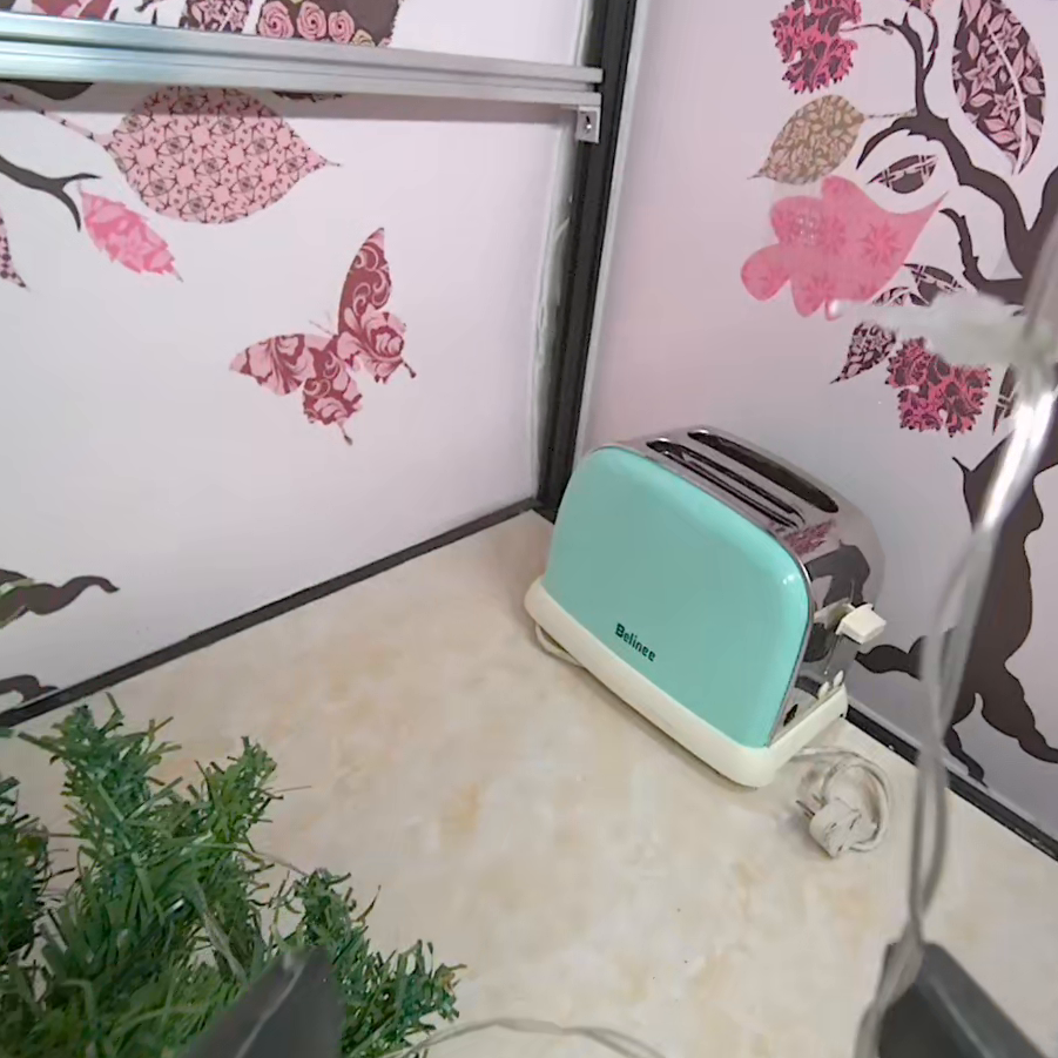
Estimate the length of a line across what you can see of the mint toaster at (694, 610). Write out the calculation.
Real size ≈ 23.6 cm
Edges: (627, 700), (799, 471)
Apparent size = √((799 - 627)² + (700 - 471)²) = 286 px
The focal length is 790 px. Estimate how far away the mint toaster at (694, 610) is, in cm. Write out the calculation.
Distance = focal length · real size / apparent size = 790 · 23.6 / 286 = 65.2 cm
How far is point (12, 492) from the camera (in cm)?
57.3
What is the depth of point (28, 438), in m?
0.57
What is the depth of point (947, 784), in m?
0.69
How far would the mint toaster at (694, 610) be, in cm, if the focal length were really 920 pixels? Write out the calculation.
Distance = focal length · real size / apparent size = 920 · 23.6 / 286 = 75.9 cm
